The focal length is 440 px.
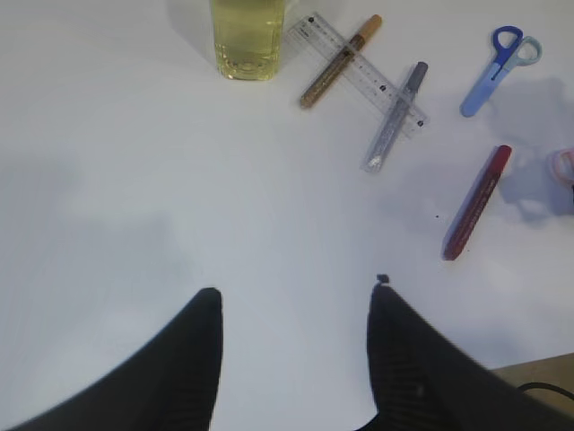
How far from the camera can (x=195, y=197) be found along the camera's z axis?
397 mm

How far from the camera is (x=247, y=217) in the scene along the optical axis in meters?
0.40

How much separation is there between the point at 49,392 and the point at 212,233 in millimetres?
174

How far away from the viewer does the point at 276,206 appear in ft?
1.32

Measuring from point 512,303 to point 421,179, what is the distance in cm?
13.7

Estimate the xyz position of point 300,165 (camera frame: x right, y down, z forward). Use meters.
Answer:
(0.011, -0.033, 0.414)

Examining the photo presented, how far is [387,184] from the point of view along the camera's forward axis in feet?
1.37

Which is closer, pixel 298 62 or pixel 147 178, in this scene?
pixel 147 178

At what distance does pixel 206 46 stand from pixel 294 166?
0.494ft

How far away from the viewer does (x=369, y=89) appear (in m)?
0.44

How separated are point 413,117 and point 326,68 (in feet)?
0.32

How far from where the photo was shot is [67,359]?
35.3 centimetres

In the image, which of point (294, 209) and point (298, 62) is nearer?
point (294, 209)

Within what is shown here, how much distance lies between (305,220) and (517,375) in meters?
0.23

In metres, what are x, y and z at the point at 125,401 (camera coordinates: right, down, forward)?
(-0.025, 0.031, 0.069)

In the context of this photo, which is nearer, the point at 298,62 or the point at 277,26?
the point at 277,26

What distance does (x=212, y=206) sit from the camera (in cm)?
39.6

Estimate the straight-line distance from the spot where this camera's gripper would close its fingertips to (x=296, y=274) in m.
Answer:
0.27

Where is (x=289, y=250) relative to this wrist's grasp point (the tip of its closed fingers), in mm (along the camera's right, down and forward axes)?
(-1, 12, 272)

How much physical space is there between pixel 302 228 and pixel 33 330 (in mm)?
234

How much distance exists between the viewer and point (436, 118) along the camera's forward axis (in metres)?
0.44

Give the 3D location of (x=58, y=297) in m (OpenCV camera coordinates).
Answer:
(-0.187, 0.079, 0.364)

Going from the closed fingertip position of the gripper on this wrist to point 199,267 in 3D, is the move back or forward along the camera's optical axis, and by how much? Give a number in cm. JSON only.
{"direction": "forward", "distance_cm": 26.1}

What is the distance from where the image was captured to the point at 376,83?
44.4 centimetres

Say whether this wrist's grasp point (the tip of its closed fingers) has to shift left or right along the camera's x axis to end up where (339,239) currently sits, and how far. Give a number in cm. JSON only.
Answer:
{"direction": "right", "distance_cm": 4.5}
